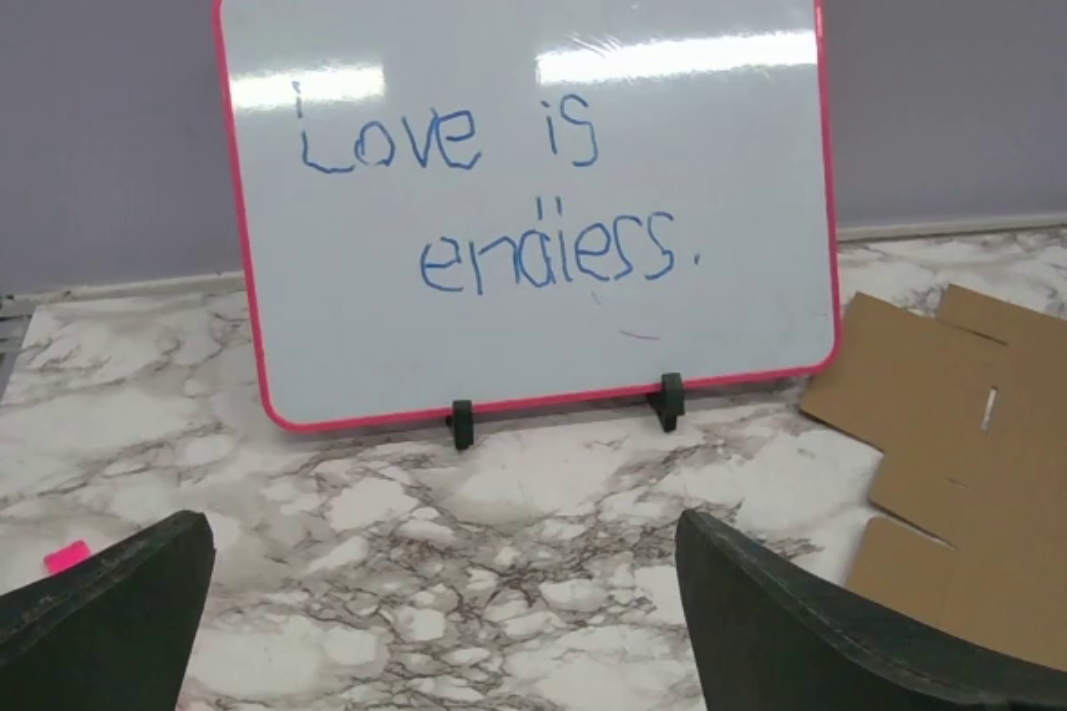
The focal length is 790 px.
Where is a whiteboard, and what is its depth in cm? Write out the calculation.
Location: (527, 152)
Edges: (239, 210), (828, 174)
Size in pixels = sqrt((828 - 239)^2 + (210 - 174)^2) = 590 px
Real size: about 41.3 cm
Distance from the camera = focal length * real size / size in pixels = 790 * 41.3 / 590 = 55.3 cm
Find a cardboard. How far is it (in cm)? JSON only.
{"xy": [1055, 554], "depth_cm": 50.0}
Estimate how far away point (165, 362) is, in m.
0.608
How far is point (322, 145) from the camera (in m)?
0.515
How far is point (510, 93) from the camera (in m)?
0.527
